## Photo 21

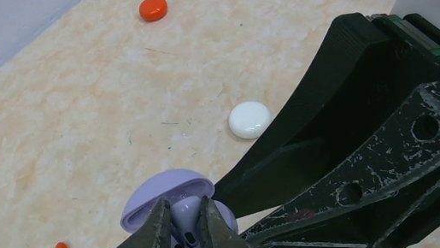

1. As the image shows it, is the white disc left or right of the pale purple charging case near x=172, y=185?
right
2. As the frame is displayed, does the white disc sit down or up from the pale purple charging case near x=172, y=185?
up
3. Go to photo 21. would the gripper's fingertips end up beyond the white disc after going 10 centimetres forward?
no
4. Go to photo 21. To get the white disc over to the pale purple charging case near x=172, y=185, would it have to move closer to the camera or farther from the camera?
closer
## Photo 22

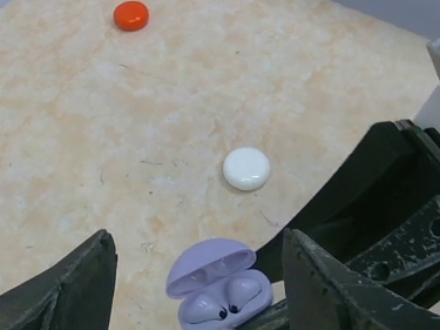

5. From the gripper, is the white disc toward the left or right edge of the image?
right
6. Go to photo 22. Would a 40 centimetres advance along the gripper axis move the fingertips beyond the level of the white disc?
yes
